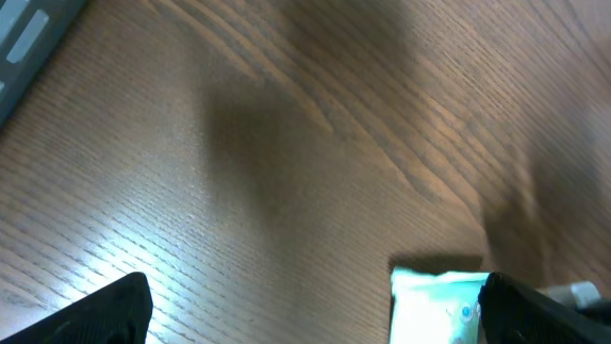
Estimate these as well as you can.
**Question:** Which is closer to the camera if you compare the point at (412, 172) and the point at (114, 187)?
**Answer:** point at (114, 187)

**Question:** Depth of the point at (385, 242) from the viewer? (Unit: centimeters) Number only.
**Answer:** 25.9

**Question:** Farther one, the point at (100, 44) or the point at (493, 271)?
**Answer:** point at (493, 271)

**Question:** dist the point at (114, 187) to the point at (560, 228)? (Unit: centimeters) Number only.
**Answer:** 36.0

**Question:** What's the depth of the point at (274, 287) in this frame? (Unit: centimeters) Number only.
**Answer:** 23.7

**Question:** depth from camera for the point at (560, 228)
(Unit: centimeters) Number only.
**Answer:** 30.4

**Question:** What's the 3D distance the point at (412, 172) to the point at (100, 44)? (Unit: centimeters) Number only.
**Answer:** 22.6

